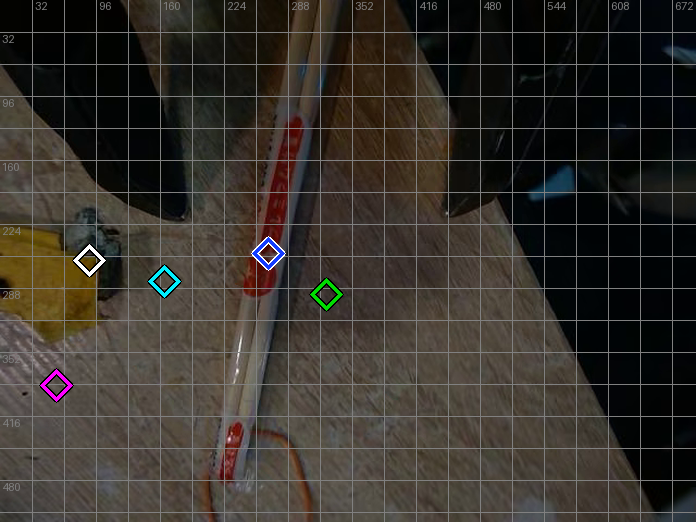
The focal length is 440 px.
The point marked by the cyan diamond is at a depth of 4.5 in.
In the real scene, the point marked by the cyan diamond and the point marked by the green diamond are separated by 1.7 in, point to point.
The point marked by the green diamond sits 4.7 in from the camera.
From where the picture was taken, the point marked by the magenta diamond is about 4.7 in away.
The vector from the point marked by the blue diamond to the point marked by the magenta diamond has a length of 2.8 in.
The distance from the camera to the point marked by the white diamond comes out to 4.1 in.
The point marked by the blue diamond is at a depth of 4.2 in.
